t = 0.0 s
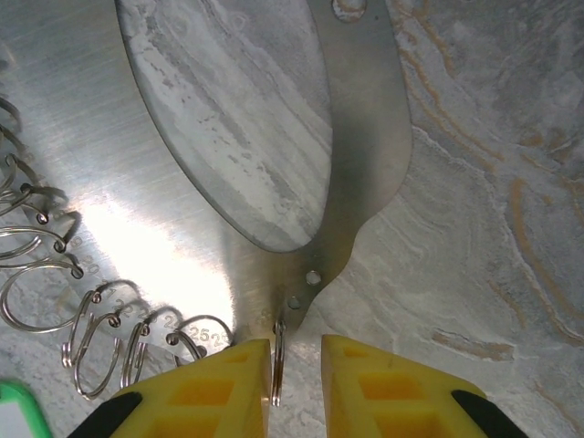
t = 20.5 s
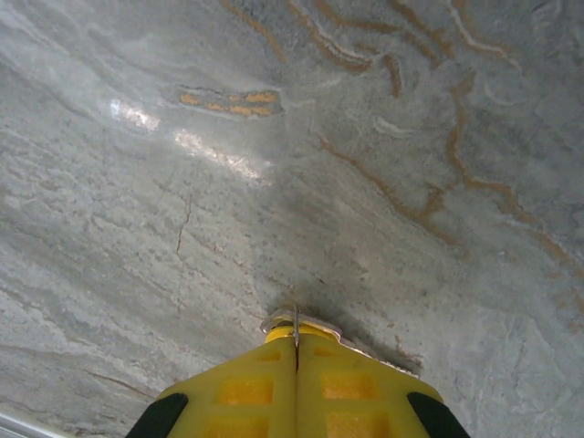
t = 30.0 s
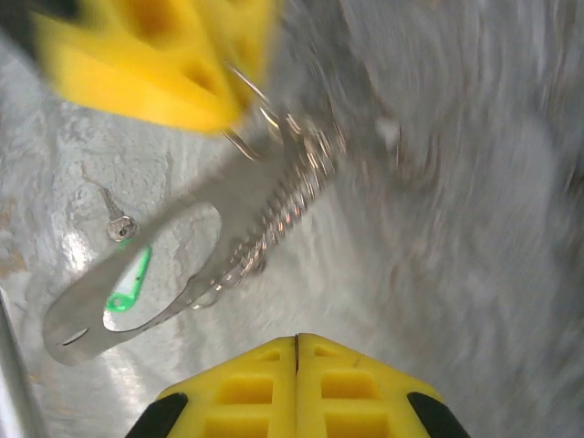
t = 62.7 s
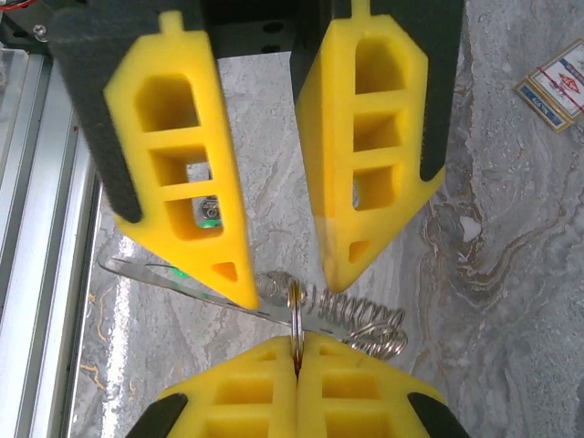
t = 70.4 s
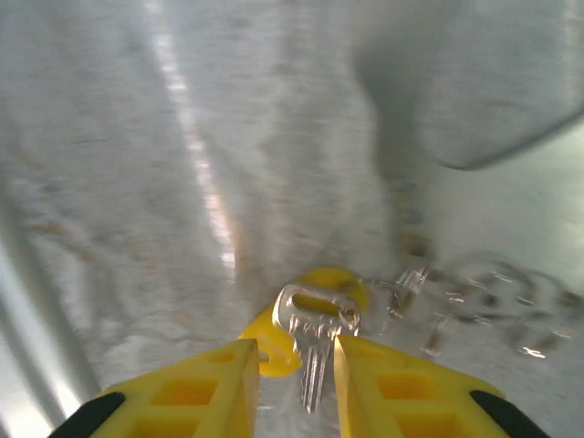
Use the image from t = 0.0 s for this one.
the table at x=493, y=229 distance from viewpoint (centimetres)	9.9
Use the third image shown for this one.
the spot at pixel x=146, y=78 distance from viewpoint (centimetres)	6.2
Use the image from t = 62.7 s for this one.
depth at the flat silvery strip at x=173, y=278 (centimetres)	25.2
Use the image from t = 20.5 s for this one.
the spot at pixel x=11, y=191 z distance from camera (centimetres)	10.5
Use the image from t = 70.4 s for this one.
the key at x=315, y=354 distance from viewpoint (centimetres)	11.5
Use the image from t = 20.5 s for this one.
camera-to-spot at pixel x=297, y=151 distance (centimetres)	8.4
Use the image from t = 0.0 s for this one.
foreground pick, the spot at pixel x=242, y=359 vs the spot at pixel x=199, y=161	spot at pixel x=242, y=359
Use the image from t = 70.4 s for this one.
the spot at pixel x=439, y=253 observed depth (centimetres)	10.1
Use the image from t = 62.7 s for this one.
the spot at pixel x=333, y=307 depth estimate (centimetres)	26.0
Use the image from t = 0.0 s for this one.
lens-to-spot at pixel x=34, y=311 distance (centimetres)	11.7
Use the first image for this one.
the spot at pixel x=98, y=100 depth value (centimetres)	10.3
